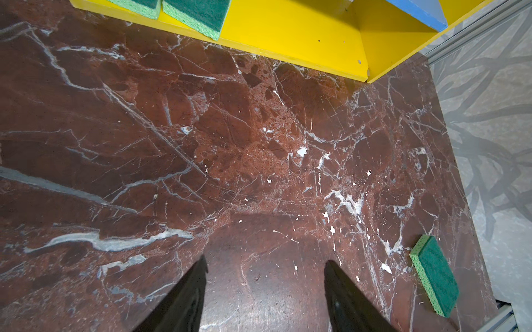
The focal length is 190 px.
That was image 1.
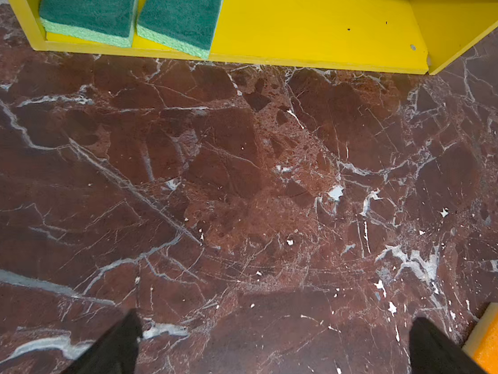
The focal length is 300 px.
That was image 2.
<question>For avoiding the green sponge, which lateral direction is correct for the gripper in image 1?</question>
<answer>left</answer>
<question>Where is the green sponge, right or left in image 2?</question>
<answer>left</answer>
